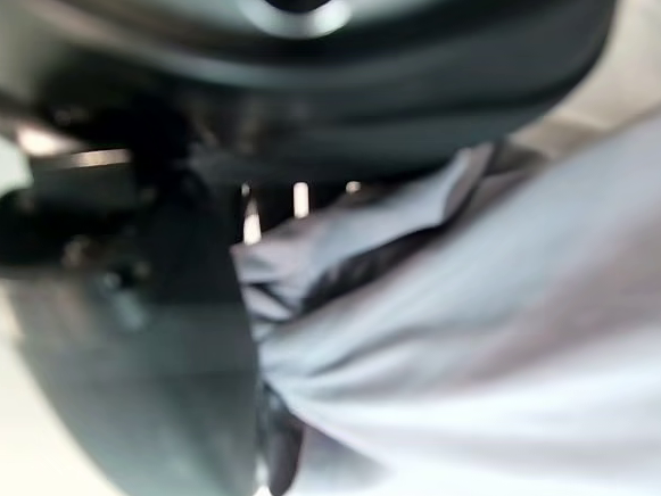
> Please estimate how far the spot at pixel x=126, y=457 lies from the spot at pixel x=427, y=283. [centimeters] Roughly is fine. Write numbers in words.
eight centimetres
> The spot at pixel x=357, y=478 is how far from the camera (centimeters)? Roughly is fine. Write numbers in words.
eleven centimetres
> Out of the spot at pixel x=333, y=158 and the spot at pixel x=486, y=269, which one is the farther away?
the spot at pixel x=486, y=269
